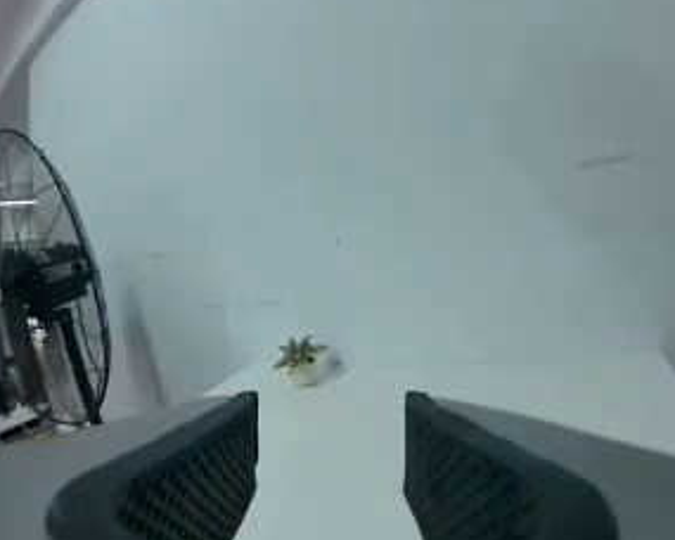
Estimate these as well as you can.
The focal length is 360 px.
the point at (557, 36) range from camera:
41.0 cm
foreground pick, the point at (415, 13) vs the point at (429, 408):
the point at (429, 408)
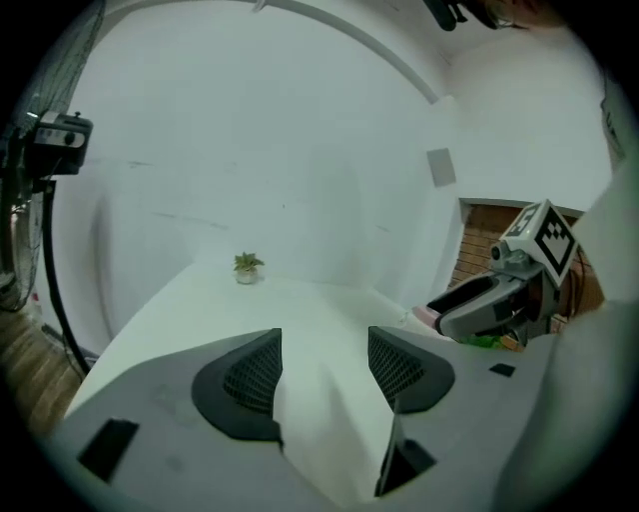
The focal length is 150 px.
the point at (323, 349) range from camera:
25.1 cm
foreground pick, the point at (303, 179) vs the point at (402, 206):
the point at (303, 179)
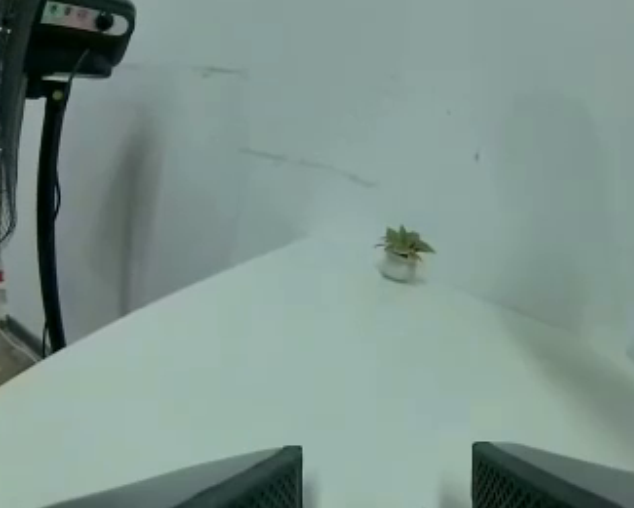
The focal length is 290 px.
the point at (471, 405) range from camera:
18.6 cm
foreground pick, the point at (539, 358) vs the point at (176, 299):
the point at (176, 299)
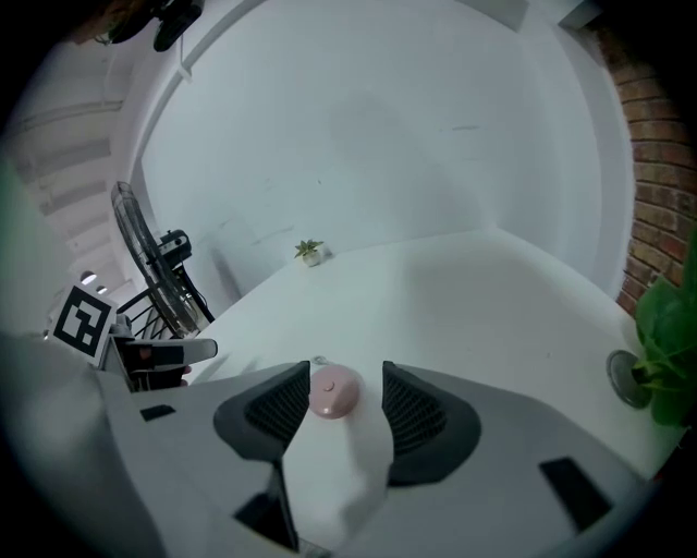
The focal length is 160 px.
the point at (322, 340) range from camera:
21.0 cm
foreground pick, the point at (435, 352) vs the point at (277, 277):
the point at (435, 352)
